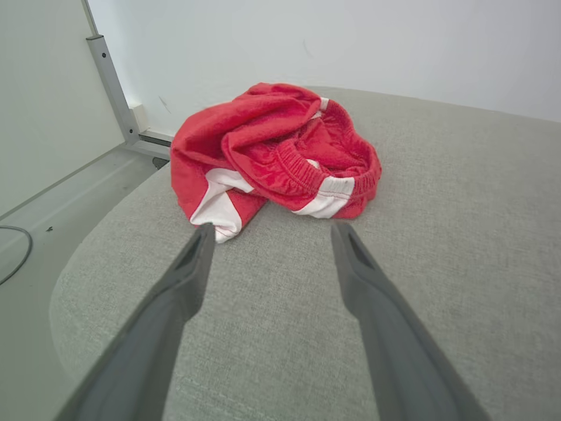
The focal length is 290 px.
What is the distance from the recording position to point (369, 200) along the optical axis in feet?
0.775

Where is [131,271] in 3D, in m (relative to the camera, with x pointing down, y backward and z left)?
(0.049, -0.219, 0.119)

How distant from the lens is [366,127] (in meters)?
0.356

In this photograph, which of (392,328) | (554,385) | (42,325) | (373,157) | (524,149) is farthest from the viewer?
(42,325)

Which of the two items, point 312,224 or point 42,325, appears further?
point 42,325

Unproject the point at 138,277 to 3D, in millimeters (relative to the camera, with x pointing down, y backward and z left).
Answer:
(52, -214, 111)

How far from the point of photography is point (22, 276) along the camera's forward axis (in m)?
0.620

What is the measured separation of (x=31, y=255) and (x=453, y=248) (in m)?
0.893

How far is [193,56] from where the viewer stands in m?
0.751

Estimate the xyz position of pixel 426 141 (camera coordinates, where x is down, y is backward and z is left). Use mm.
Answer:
(-77, -324, -164)

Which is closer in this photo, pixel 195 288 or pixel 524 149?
pixel 195 288

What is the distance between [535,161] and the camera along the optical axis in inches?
11.29

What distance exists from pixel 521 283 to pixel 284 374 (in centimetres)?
17.0

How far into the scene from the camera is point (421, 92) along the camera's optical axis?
23.77 inches

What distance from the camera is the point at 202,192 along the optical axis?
0.223 metres

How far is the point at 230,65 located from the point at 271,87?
20.01 inches

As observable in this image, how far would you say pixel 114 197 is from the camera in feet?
2.779

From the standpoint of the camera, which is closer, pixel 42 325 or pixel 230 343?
pixel 230 343

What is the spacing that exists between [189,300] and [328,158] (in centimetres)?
21.2

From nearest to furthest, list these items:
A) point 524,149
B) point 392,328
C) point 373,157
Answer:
point 392,328, point 373,157, point 524,149

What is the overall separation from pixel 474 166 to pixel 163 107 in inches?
34.27

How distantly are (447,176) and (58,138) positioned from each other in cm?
84.8

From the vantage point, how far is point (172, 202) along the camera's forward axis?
0.270 m
